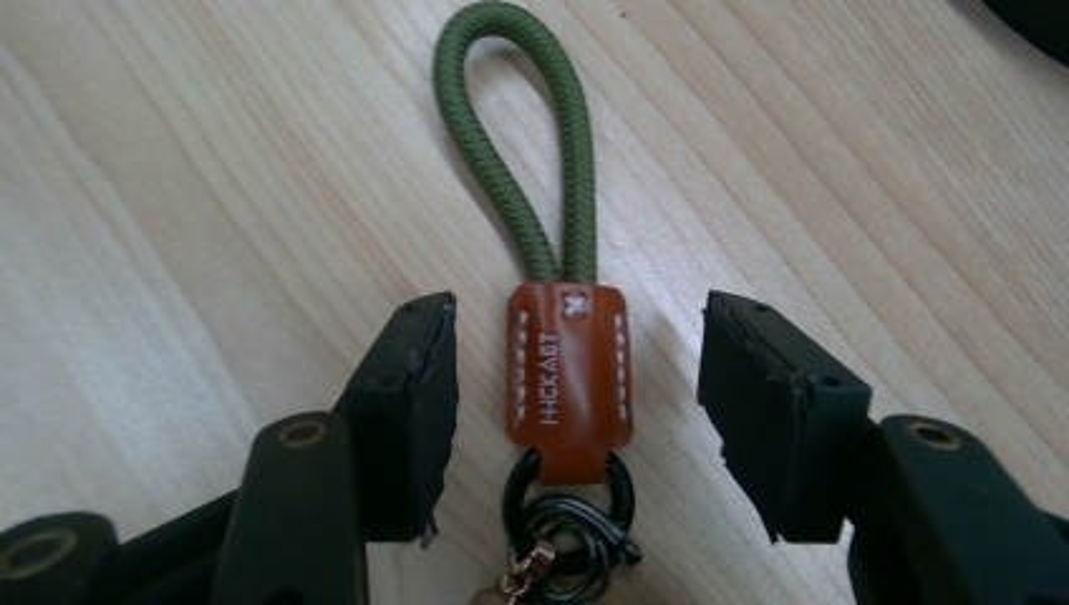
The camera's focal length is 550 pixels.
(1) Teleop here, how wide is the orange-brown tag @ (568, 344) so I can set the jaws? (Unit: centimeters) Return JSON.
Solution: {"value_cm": 2.4}
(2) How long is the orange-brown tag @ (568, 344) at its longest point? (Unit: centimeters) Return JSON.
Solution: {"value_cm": 3.9}
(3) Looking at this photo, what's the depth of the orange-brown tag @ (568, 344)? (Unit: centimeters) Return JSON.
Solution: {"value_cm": 10.8}
